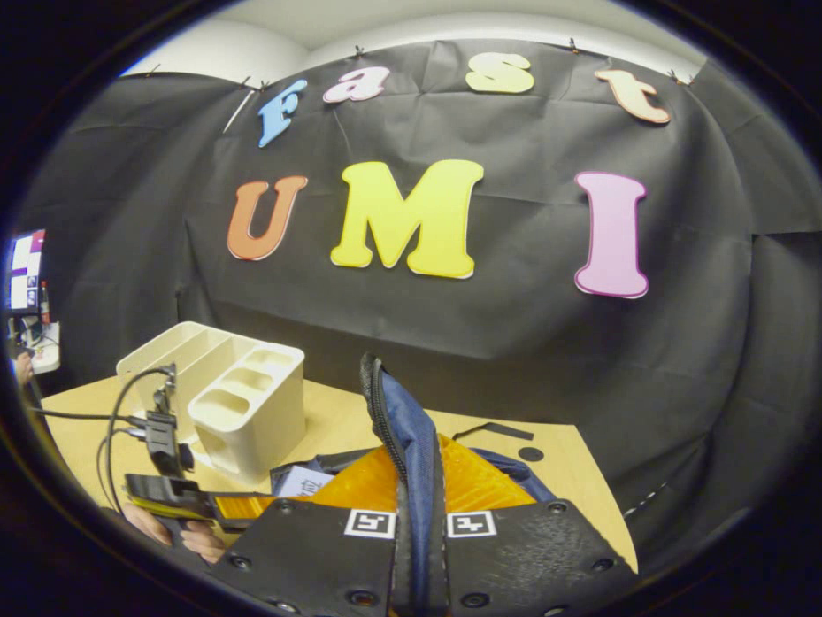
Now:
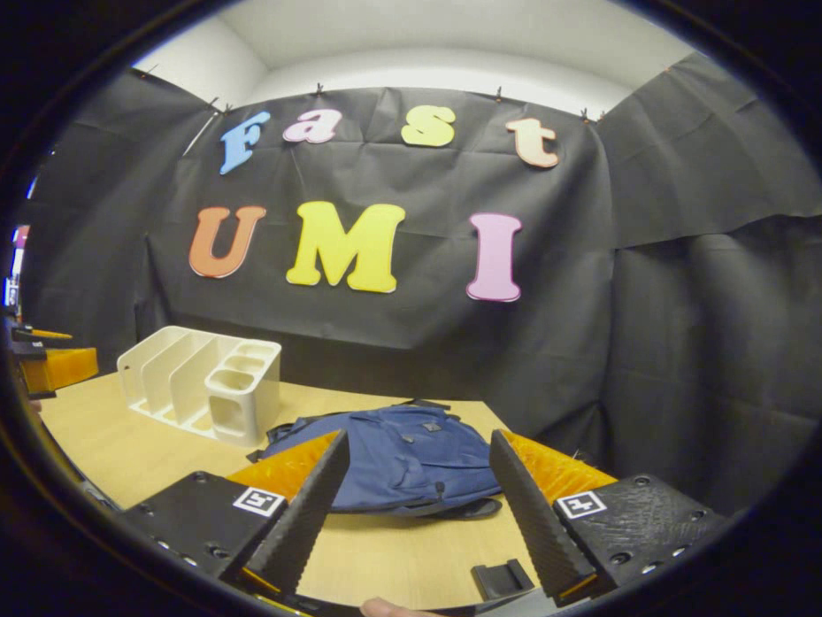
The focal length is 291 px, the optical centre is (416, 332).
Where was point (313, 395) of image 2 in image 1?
[357, 407]
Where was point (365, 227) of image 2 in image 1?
[430, 190]
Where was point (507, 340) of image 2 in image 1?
[620, 350]
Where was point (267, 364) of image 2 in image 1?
[278, 380]
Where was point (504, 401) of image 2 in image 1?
[602, 429]
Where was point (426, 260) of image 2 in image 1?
[517, 234]
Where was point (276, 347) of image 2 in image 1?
[297, 355]
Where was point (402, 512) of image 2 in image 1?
out of view
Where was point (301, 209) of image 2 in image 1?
[346, 173]
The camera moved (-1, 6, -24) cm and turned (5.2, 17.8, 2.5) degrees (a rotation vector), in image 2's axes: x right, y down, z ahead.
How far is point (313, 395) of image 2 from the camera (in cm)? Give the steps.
Same point in image 1: (357, 407)
Lens distortion: too large to triangulate
Estimated depth ≈ 80.9 cm
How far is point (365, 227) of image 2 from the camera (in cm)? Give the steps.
Same point in image 1: (430, 190)
Lens distortion: too large to triangulate
Estimated depth ≈ 85.0 cm
